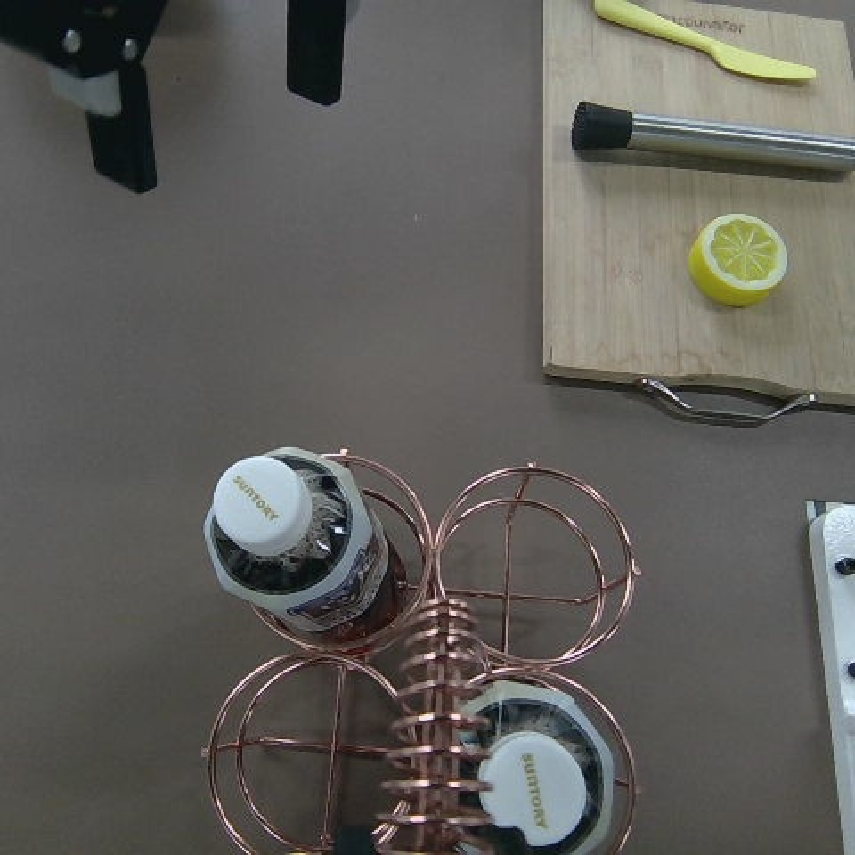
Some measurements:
Does the white cap at (260,503) surpass 1.8 cm in width? Return a boolean.
True
